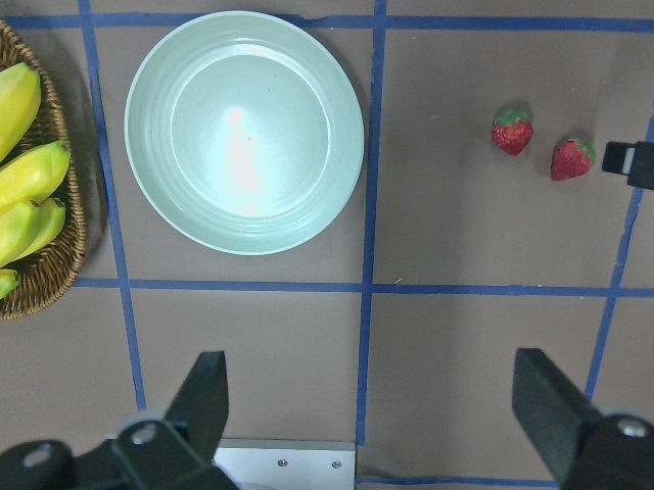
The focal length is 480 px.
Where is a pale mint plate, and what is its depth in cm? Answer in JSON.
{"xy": [243, 125], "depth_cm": 40.9}
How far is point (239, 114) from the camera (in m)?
0.406
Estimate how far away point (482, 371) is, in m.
0.500
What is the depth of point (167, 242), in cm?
45.5
